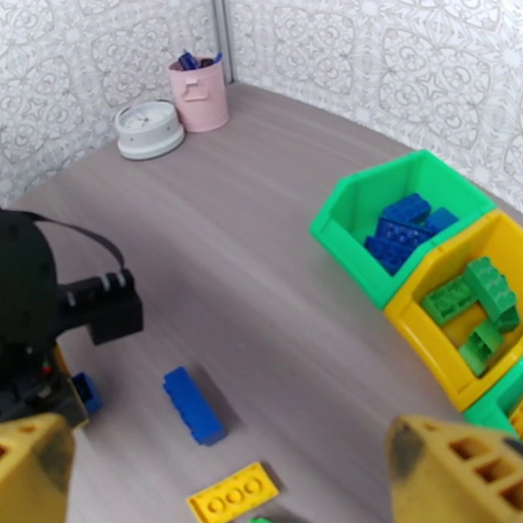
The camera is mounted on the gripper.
To slide the blue brick at <412, 207> toward the blue lego at <206, 429>, which way do I push it, right or left, from the camera's view?
Answer: left
If this photo were flipped upside down, would the yellow brick at <247, 489> appear below the blue brick at <412, 207>?
Answer: no
If someone viewed this photo upside down, would the blue brick at <412, 207> look lower than the blue lego at <206, 429> to them?
Answer: yes
Looking from the camera, where would a wedge on the blue brick at <412, 207> stop it from drifting sideways into the blue lego at <206, 429>, right or left?
Answer: left
